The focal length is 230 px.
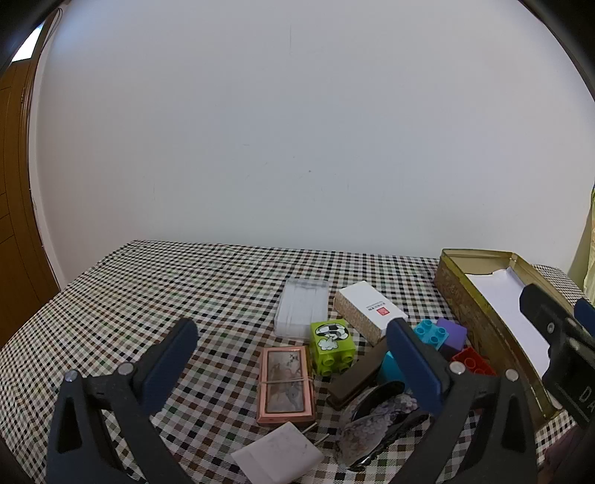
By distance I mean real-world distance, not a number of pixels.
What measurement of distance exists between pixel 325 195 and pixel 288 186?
0.063m

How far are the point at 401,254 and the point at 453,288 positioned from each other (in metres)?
0.158

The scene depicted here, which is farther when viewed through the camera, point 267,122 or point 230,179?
point 230,179

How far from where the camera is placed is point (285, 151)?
1.117ft

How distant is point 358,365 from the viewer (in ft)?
0.509

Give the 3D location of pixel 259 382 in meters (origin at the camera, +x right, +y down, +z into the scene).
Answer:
(-0.024, 0.101, 0.153)

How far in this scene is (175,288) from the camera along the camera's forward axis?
28.6cm

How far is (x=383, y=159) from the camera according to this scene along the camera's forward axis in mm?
314

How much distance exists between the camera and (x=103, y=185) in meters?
0.436

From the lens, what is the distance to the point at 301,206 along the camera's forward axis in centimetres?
37.6

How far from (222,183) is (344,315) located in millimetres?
300

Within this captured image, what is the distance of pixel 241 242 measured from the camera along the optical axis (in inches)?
16.71

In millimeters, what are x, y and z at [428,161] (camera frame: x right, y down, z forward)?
(220, -143, 296)

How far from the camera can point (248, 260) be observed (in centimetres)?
36.1

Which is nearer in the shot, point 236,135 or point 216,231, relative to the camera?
point 236,135

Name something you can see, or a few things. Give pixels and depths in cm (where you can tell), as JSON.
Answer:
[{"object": "clear plastic case", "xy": [303, 309]}, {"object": "dark brown bar", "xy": [359, 376], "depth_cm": 14.6}, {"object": "pink framed box", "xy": [285, 383], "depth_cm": 15.2}, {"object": "green block", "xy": [332, 346], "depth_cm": 16.7}, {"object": "white box", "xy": [369, 311], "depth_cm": 20.8}]

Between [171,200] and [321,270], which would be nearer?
[321,270]

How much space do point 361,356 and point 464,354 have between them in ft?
0.331
